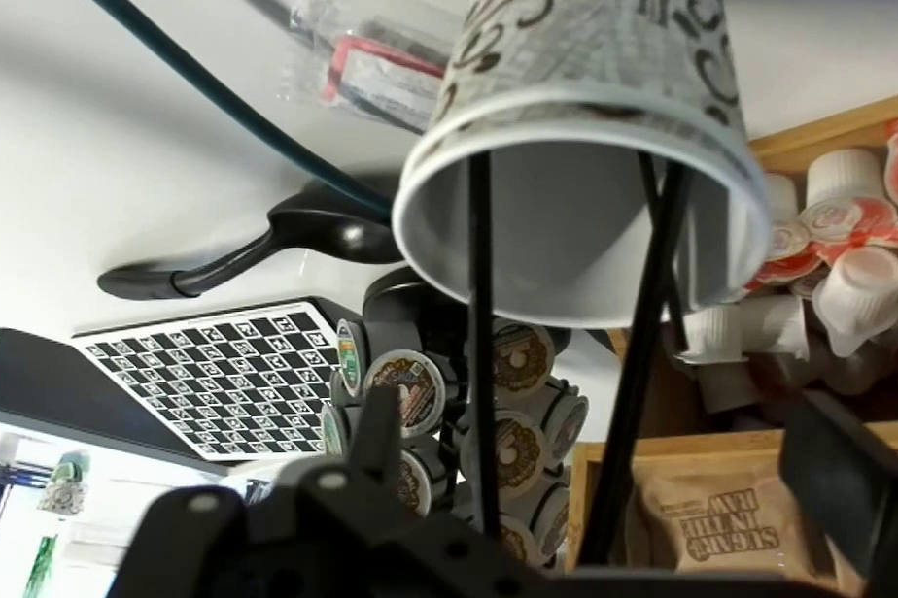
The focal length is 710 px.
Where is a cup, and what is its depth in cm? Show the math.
Pixel: (598, 61)
Endpoints: (408, 156), (752, 156)
Size in the image = 752 − 408 = 344 px
Actual size ≈ 7.4 cm
Distance from the camera = focal length × actual size ÷ size in the image = 710 × 7.4 ÷ 344 = 15.3 cm
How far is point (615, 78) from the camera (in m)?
0.14
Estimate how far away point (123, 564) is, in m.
0.09
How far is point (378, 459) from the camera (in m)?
0.13
